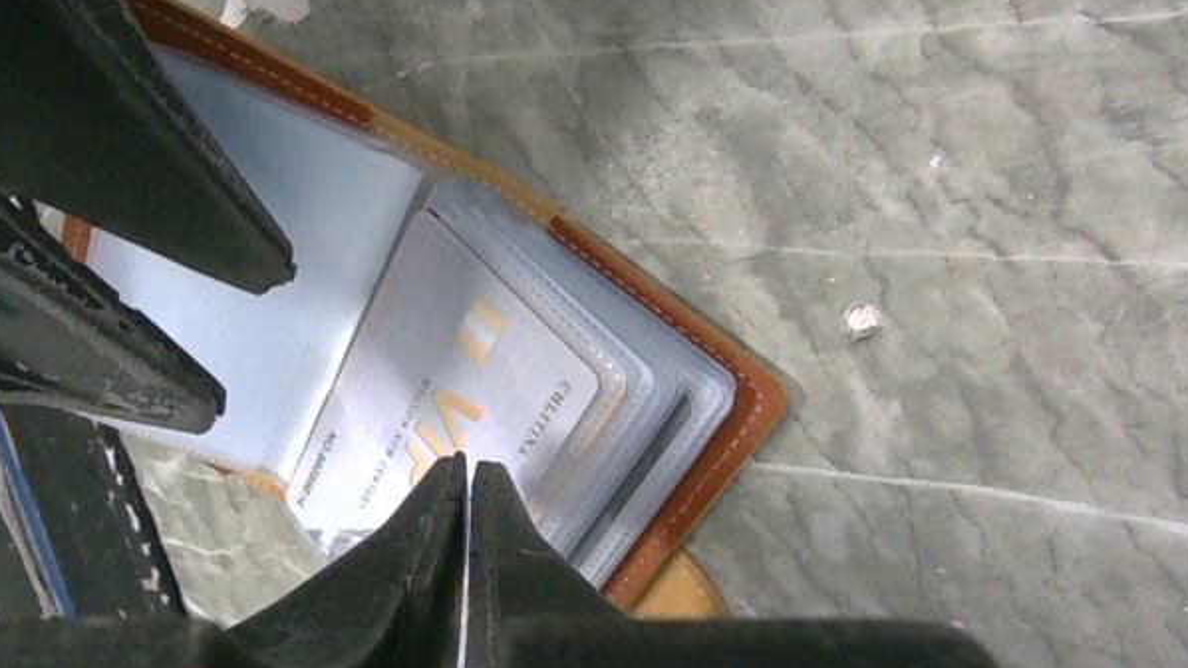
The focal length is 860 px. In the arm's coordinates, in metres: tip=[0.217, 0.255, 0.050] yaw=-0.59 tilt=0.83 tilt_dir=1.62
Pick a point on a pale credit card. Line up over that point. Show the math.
Pale credit card: pixel (463, 378)
Spot straight below the gripper: (518, 451)
Error right in the image ≈ -0.014 m
Error up in the image ≈ 0.012 m
Image right, in the arm's axes = (cos(yaw), sin(yaw)) = (cos(-0.59), sin(-0.59)) = (0.831, -0.556)
Image up, in the arm's axes = (-sin(yaw), cos(yaw)) = (0.556, 0.831)
Move = error right * image right + error up * image up = -0.014 * (0.831, -0.556) + 0.012 * (0.556, 0.831) = (-0.005, 0.018) m
New position = tip + move = (0.217, 0.255) + (-0.005, 0.018) = (0.212, 0.273) m
Length of the move = sqrt((-0.005)^2 + 0.018^2) = 0.019 m
Lined up already (within 0.02 m)? 0.019 < 0.02, so yes
